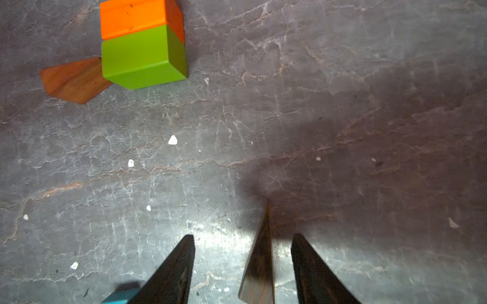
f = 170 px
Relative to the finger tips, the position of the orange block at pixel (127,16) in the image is higher.
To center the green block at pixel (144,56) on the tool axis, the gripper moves 3.0 inches left and 3.5 inches up.
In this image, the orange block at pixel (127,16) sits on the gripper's left.
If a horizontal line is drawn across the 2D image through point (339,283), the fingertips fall above it.
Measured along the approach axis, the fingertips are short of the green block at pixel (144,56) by 3.4 inches.
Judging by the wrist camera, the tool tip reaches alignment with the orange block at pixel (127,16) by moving up.
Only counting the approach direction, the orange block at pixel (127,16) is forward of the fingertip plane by 4.0 inches.
